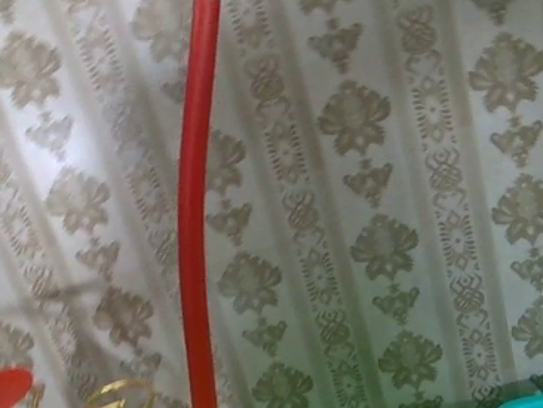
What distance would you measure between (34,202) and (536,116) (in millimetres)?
491

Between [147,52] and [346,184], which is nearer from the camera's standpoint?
[147,52]

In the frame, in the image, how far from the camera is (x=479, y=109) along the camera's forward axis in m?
0.568

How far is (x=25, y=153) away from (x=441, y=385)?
0.504 metres

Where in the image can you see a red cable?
(199, 215)

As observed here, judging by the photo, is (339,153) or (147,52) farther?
(339,153)

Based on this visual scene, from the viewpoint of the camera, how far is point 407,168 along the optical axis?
22.81 inches

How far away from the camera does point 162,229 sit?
0.582 meters

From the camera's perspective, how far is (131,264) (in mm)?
590

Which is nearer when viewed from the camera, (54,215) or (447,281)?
(54,215)

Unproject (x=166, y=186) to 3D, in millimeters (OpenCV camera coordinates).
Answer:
(-104, -18, 570)

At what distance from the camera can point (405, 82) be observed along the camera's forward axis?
556mm

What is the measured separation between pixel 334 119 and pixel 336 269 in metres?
0.153

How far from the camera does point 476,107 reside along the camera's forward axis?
567 millimetres

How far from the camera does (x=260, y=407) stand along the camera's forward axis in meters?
0.645

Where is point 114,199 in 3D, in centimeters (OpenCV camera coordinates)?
(-15.8, -0.5, 57.0)

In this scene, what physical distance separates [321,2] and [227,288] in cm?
29.2

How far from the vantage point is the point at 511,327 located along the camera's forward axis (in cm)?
63.2
